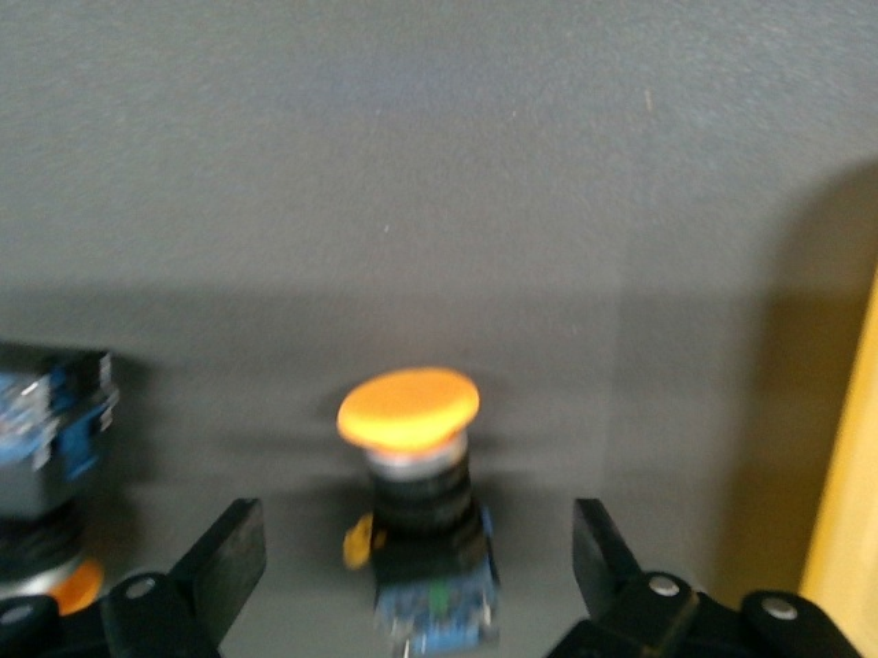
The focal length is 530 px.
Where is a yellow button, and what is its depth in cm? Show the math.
Location: (413, 410)
Opposite edges: (339, 410), (476, 410)
Apparent size = 476 - 339 = 137 px
True size ~ 3.9 cm
Depth = focal length * true size / apparent size = 530 * 3.9 / 137 = 15.1 cm
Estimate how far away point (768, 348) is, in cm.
16.6
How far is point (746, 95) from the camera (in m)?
0.150
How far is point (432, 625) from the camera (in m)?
0.155
